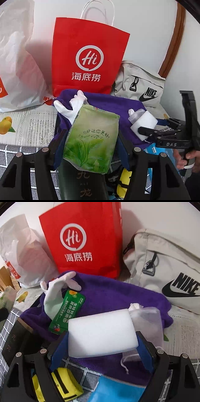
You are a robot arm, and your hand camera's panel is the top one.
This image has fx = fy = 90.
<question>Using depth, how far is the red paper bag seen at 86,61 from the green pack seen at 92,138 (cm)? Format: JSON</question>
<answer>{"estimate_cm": 23.7}</answer>
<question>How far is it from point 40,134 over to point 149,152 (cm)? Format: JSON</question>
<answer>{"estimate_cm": 30.5}</answer>
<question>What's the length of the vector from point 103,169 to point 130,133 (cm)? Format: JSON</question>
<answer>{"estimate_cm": 22.9}</answer>
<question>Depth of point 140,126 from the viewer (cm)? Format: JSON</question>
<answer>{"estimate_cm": 21.4}</answer>
